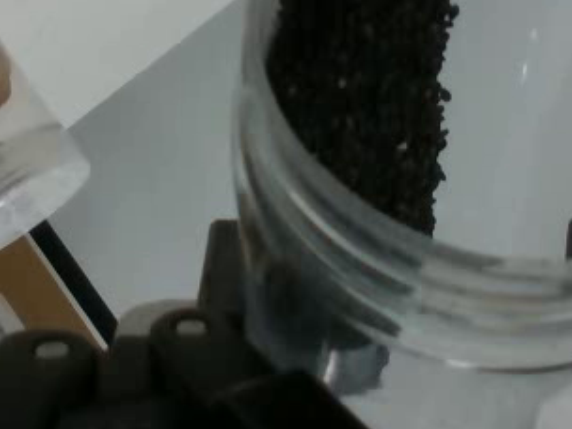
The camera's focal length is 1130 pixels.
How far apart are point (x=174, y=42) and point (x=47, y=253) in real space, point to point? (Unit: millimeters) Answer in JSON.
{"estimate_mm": 249}

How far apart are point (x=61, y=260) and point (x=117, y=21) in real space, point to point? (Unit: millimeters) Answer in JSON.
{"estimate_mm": 319}

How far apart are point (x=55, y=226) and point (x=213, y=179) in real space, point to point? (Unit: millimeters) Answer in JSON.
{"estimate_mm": 174}

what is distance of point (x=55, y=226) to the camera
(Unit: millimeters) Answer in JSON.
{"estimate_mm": 1124}

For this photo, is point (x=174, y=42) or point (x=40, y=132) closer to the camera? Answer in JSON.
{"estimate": "point (x=40, y=132)"}

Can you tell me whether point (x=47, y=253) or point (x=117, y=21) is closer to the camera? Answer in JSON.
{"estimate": "point (x=117, y=21)"}

